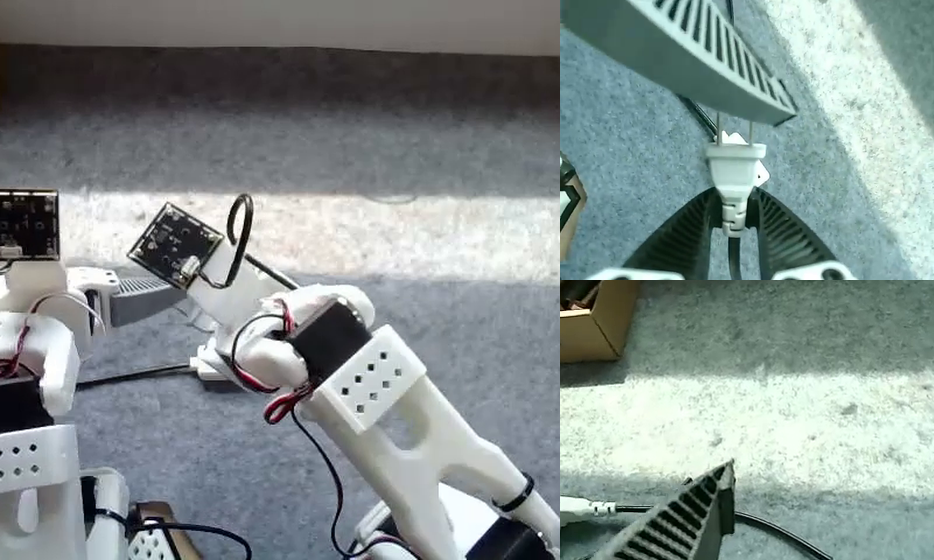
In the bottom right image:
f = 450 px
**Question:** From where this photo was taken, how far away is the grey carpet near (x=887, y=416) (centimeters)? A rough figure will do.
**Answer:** 27

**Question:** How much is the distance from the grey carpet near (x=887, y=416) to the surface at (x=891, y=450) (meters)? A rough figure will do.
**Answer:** 0.02

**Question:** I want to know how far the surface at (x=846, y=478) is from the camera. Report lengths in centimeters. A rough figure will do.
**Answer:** 26

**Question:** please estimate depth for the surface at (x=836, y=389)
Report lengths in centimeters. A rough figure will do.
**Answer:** 29

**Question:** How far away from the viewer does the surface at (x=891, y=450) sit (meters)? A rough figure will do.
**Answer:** 0.26

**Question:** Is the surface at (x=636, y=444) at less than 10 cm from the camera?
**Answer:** no

